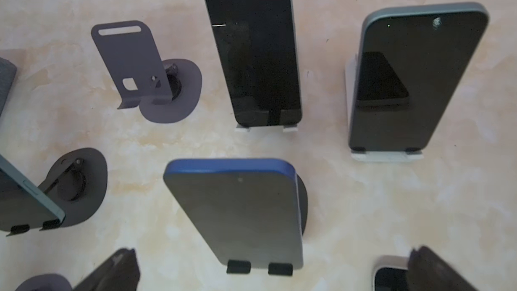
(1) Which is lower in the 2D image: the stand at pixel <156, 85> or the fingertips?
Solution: The fingertips.
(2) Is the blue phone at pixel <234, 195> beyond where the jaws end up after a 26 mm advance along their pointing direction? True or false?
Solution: True.
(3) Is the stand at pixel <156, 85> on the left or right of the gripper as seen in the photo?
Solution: Left.
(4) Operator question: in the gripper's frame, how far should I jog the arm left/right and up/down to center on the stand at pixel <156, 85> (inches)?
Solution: 4.7 in left; 1.1 in down.
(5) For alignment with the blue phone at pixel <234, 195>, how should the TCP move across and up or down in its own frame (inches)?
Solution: 0.8 in left; 0.9 in down.
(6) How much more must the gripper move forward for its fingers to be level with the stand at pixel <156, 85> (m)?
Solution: 0.209 m.
